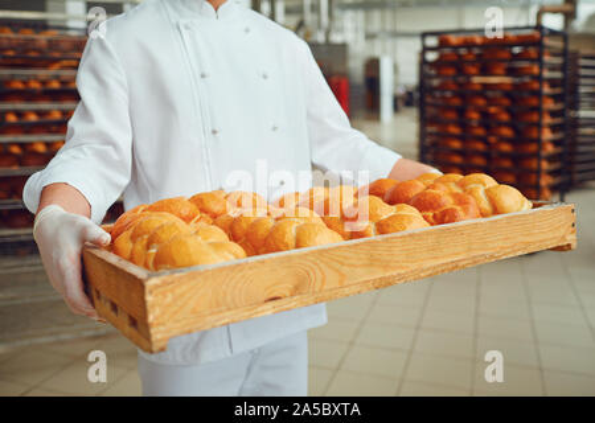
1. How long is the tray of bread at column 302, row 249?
About 0.74 m.
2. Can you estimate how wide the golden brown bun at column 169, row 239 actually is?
About 0.10 m.
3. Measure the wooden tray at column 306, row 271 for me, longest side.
About 0.70 m.
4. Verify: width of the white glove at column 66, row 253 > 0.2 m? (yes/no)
No.
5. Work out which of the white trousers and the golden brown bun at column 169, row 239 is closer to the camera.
The golden brown bun.
